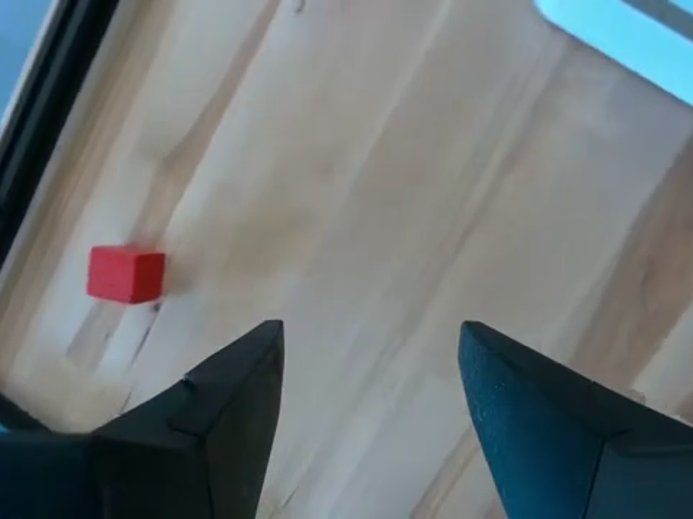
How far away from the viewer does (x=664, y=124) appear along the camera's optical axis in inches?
9.16

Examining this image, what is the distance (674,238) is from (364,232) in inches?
6.15

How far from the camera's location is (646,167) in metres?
0.235

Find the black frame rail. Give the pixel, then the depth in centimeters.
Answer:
(2, 188), 28.7 centimeters

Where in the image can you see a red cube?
(127,274)

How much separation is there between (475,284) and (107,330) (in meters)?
0.230

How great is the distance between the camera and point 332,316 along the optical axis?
26.9cm

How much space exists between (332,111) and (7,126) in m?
0.204

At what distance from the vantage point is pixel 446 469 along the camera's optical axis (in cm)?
26.3

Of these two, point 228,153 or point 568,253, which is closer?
point 568,253

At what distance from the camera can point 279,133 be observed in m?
0.268

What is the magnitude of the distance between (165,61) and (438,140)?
0.558 feet

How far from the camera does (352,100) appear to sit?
25.9 centimetres

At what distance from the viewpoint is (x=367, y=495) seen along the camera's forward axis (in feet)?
0.892

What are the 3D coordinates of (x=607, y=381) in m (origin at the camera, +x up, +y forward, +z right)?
(-0.064, 0.244, 0.136)

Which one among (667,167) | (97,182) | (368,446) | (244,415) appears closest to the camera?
(244,415)

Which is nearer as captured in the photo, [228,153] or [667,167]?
[667,167]

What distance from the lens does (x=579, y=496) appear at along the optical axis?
0.215 ft

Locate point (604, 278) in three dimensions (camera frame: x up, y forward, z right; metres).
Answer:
(-0.010, 0.241, 0.132)
